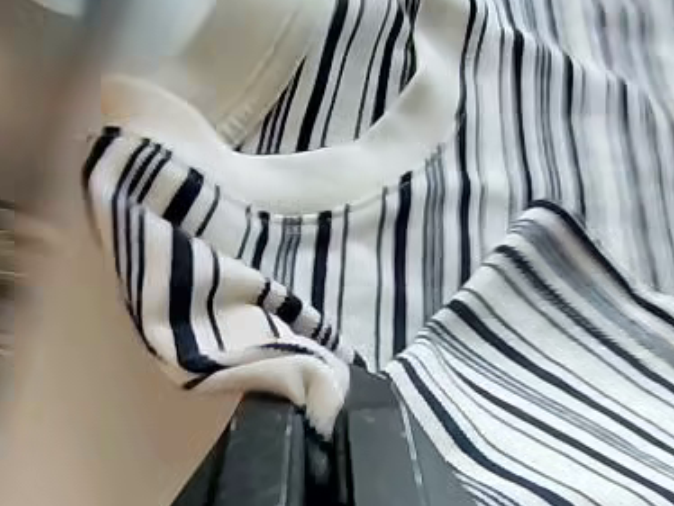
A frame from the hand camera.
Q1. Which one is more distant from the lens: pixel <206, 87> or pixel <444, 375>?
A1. Pixel <206, 87>.

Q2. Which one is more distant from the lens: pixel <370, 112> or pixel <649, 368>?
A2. Pixel <370, 112>.

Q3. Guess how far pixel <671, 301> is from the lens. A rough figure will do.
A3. 156 millimeters.

